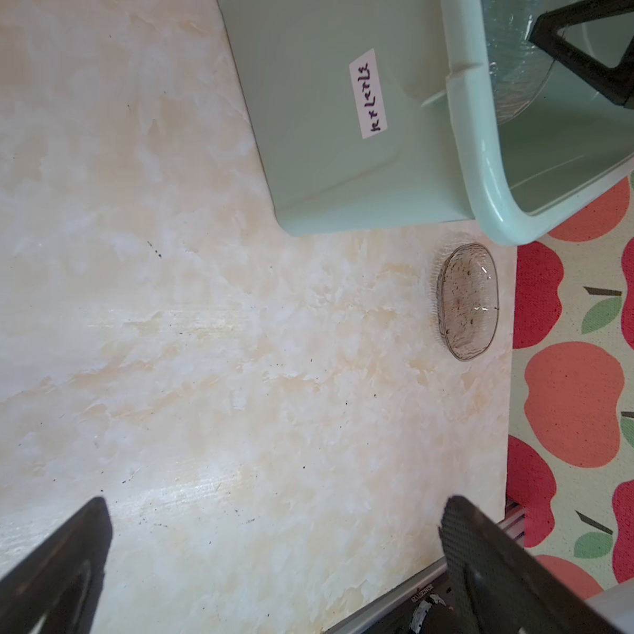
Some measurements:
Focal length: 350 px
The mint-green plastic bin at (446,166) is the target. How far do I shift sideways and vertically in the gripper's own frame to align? right by 8.4 cm; up by 6.9 cm
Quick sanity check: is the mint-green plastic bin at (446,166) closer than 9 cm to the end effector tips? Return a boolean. false
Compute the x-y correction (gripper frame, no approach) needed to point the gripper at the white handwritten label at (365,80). right by 5.1 cm; up by 10.6 cm
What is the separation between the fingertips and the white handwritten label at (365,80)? ~20.3 cm
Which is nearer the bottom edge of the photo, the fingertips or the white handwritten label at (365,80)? the fingertips
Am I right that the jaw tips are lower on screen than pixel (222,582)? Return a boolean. false
